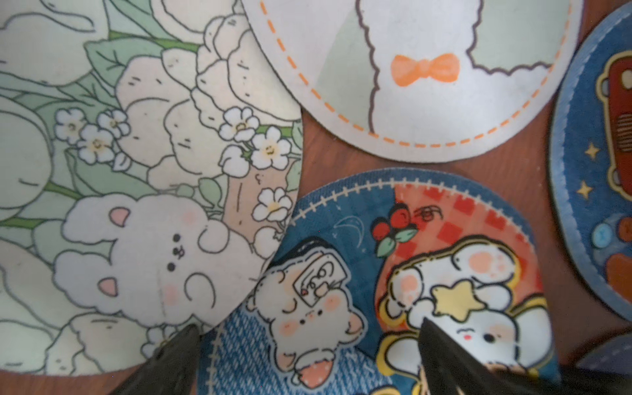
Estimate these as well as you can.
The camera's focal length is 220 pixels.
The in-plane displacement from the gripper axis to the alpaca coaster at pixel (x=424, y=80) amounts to 5.4 cm right and 8.9 cm up.
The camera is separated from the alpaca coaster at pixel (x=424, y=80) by 10.5 cm.
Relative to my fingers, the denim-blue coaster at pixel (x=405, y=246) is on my right.
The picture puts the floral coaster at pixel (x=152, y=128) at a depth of 9.0 cm.
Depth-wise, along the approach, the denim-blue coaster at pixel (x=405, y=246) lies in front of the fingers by 2.3 cm.
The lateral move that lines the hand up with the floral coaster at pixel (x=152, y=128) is 6.4 cm left.
